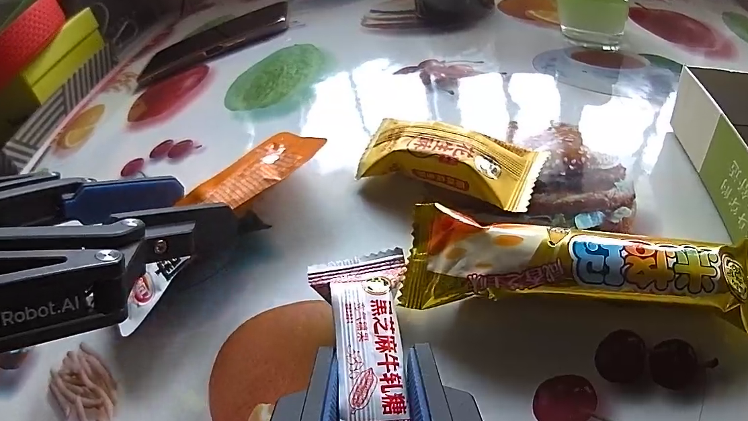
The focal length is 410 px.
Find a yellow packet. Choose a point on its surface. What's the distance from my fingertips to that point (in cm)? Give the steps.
Where the fingertips would meet: at (372, 364), depth ≈ 12.9 cm
Yellow packet: at (455, 158), depth ≈ 15.6 cm
Ahead = object depth - fingertip depth = 15.6 - 12.9 = 2.7 cm
Right of the fingertips ≈ 3.2 cm
Down from the fingertips ≈ -7.2 cm
Straight-line distance = sqrt(ahead^2 + right^2 + down^2) = sqrt(2.7^2 + 3.2^2 + (-7.2)^2) = 8.3 cm
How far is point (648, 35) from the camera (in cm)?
22.9
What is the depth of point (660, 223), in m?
0.139
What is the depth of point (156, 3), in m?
0.533
